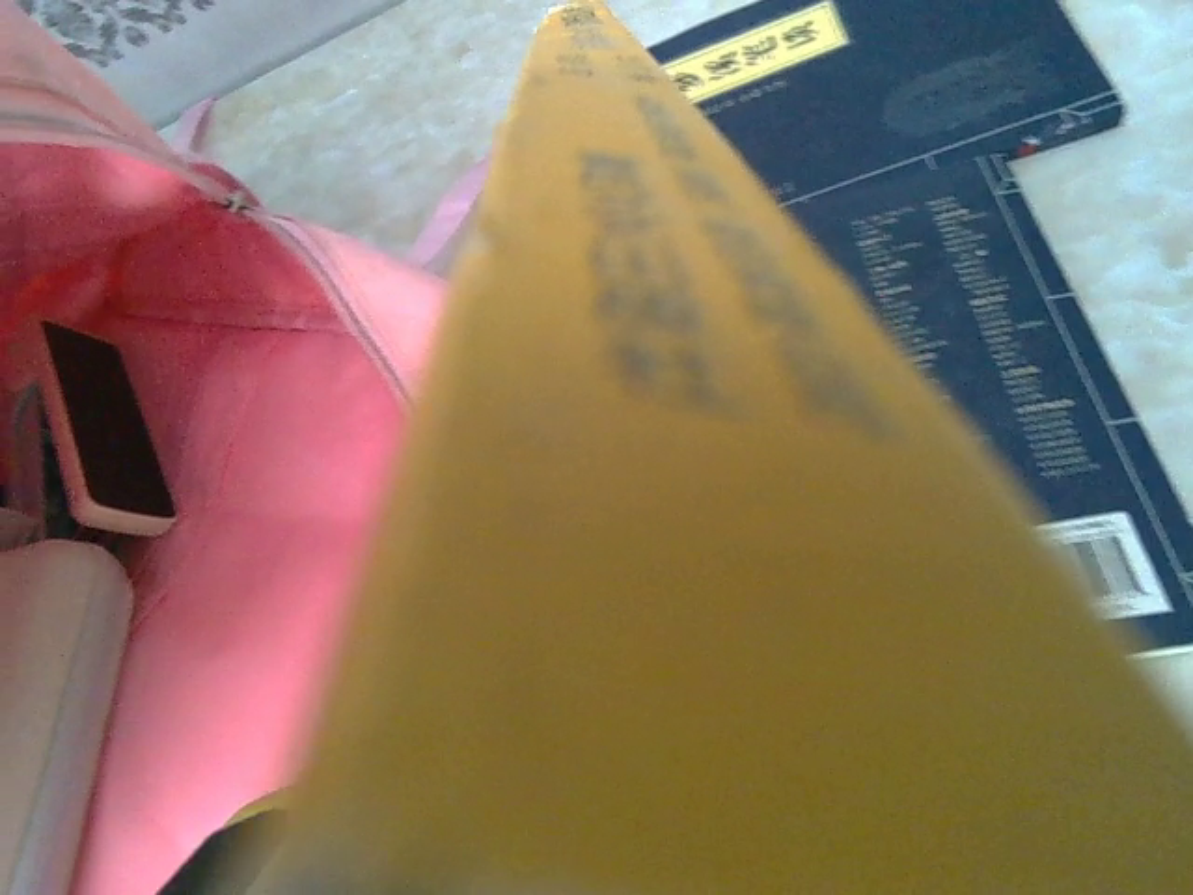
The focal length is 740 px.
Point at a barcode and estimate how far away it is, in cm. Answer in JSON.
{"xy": [1104, 549], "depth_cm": 21.0}
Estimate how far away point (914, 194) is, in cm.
27.8
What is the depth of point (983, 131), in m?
0.284
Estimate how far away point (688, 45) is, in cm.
36.0
